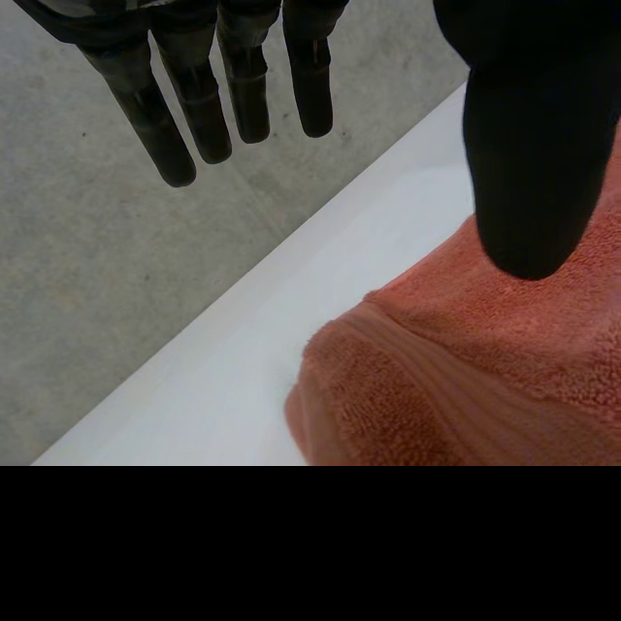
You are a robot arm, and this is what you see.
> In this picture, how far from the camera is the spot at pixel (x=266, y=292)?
About 49.9 cm.
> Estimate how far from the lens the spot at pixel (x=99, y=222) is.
56.3 cm.
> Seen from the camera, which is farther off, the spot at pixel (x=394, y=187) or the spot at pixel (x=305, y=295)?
The more distant is the spot at pixel (x=394, y=187).
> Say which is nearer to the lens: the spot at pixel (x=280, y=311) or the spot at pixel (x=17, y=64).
The spot at pixel (x=280, y=311) is nearer.
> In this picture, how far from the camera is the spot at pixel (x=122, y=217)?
The depth is 57.4 cm.
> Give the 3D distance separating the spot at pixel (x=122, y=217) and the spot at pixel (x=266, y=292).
The distance is about 25.9 cm.
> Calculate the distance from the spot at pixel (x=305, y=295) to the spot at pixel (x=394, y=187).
Just about 20.6 cm.
